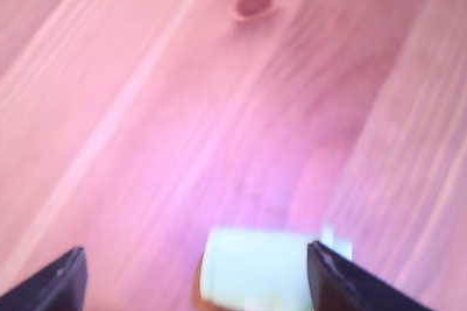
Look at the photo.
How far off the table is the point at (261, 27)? It's 0.0cm up.
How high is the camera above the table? The camera is at 19.0cm.
